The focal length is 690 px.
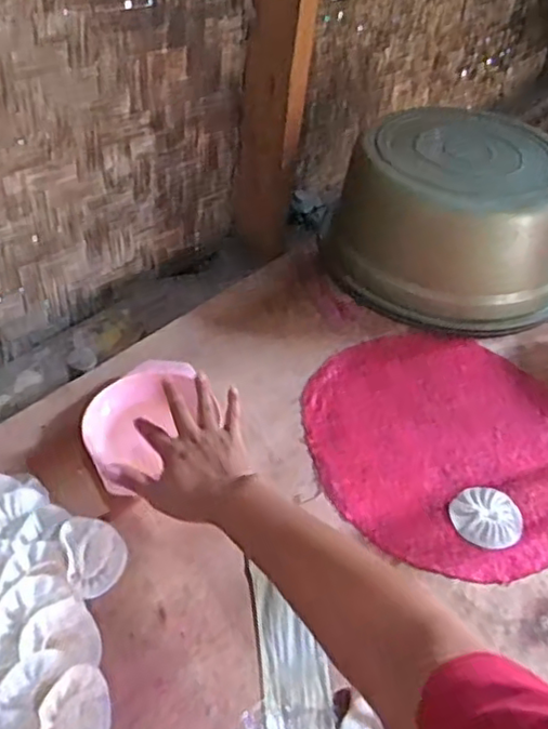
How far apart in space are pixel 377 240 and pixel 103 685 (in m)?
0.657

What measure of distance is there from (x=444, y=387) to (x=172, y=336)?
14.56 inches

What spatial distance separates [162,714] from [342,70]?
1.047m

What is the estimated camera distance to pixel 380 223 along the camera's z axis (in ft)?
3.233

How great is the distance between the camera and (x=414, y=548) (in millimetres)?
722

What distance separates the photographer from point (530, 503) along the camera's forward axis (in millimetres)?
763

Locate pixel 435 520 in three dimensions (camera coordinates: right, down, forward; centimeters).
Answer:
(17.3, 16.1, 74.3)

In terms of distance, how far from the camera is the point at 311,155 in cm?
128.6

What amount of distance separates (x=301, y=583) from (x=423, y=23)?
120.6cm

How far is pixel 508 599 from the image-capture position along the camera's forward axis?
2.235 feet

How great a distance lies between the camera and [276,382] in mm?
896

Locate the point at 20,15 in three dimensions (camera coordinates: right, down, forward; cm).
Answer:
(-28.3, -39.1, 74.2)

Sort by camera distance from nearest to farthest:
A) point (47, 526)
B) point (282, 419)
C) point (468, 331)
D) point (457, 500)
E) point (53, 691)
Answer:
1. point (53, 691)
2. point (47, 526)
3. point (457, 500)
4. point (282, 419)
5. point (468, 331)

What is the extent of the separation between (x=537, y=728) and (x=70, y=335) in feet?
2.735

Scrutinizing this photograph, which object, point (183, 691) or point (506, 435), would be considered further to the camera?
point (506, 435)

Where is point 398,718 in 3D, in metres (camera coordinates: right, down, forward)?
(0.079, 0.217, 0.458)

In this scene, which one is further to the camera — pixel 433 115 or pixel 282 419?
pixel 433 115

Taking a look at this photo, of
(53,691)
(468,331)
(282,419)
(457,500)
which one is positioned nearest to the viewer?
(53,691)

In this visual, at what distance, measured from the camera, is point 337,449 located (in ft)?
2.688

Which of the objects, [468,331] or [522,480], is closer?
[522,480]

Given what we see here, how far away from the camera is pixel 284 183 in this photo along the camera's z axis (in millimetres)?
1094

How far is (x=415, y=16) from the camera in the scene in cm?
129.1

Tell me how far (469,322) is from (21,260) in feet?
2.104
